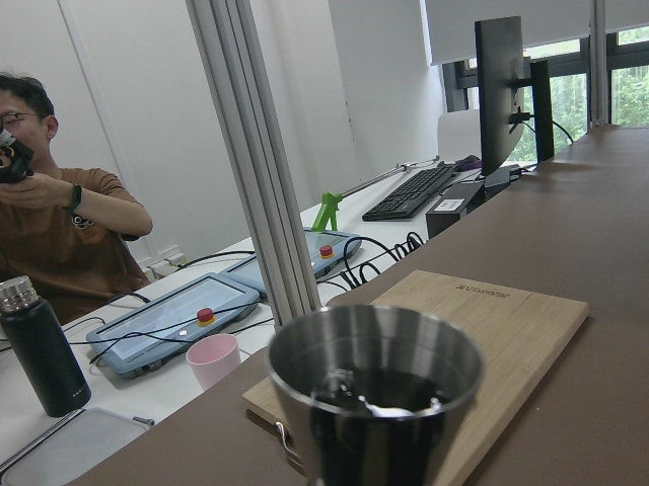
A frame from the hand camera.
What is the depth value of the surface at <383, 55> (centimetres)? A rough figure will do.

253 centimetres

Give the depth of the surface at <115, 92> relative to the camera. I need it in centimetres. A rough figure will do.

228 centimetres

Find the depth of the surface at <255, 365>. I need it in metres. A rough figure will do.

0.58 metres

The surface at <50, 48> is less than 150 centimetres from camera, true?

no

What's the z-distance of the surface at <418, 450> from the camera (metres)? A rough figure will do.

0.24 metres

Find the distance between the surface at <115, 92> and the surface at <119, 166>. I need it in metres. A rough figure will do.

0.35 metres

